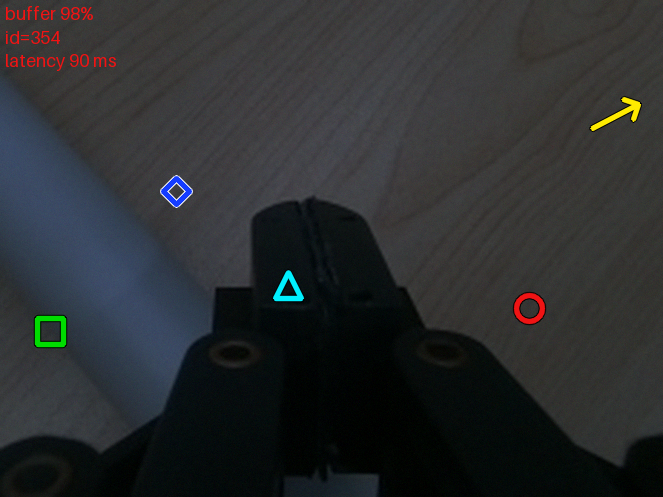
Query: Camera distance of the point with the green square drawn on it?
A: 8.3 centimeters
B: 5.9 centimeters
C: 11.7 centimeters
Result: C: 11.7 centimeters
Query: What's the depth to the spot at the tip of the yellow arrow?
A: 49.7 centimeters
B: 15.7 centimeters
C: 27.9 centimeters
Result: B: 15.7 centimeters
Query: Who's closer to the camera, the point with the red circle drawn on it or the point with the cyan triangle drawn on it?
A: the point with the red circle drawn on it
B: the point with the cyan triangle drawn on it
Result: B: the point with the cyan triangle drawn on it
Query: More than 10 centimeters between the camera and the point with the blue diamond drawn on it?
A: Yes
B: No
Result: A: Yes
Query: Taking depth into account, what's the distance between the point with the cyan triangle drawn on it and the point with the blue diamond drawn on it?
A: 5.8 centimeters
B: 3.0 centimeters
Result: A: 5.8 centimeters
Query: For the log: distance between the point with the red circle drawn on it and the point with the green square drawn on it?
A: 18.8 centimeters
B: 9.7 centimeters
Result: B: 9.7 centimeters
